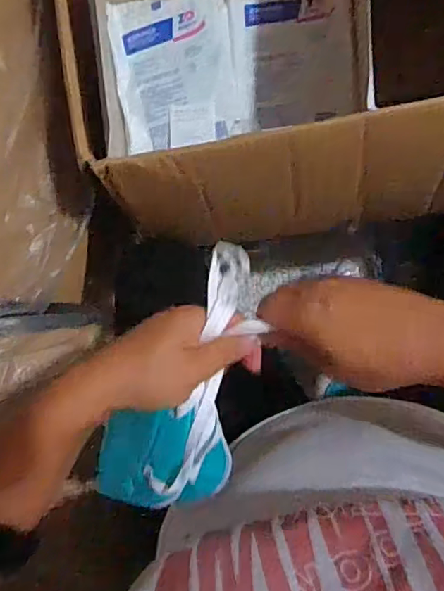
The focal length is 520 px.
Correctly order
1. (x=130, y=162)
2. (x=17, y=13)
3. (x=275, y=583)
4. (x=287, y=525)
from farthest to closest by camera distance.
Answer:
(x=17, y=13), (x=130, y=162), (x=287, y=525), (x=275, y=583)

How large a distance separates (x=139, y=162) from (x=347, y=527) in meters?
0.359

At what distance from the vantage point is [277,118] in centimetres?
58.9

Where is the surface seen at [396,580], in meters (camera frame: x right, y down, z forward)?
(0.081, 0.133, 0.245)

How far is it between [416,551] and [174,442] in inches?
6.08

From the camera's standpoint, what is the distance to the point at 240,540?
28.6 centimetres

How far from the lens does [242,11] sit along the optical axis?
0.579m

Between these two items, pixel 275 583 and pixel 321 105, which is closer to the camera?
pixel 275 583

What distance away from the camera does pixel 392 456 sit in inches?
14.58

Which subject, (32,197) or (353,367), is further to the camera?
(32,197)

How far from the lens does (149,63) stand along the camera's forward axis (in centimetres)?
58.3

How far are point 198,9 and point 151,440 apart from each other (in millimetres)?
473

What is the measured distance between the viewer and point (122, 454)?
371 millimetres

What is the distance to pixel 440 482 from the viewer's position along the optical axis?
34.1cm

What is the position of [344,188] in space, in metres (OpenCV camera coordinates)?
(0.129, -0.113, 0.558)

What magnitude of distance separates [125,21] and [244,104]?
163 mm

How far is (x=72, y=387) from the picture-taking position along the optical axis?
0.322 meters

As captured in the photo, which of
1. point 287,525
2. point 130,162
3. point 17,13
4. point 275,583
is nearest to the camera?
point 275,583

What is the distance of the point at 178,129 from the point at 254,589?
0.469 metres

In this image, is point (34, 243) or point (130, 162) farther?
point (34, 243)

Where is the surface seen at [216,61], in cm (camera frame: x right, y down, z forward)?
(-0.7, -26.0, 58.1)

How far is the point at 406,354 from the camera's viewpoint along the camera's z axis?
0.969 ft

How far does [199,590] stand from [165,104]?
1.603ft
